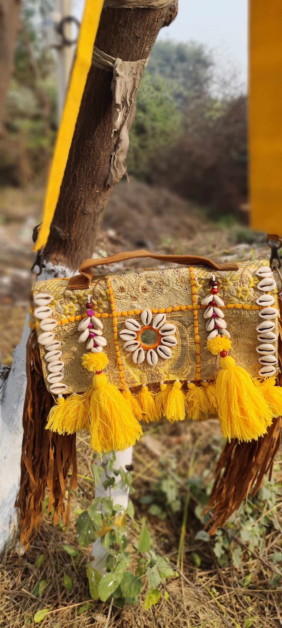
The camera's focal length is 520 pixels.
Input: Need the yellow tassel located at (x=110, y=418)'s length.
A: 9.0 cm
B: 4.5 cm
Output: A
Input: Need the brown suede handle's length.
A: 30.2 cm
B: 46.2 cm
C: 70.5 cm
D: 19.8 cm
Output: D
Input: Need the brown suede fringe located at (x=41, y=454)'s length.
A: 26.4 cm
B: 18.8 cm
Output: A
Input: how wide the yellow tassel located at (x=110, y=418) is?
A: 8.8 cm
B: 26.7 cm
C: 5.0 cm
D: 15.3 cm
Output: C
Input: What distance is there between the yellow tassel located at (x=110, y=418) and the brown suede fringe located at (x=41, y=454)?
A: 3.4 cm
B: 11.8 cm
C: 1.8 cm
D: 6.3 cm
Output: B
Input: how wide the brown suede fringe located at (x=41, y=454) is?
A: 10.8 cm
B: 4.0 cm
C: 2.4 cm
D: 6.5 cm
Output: D
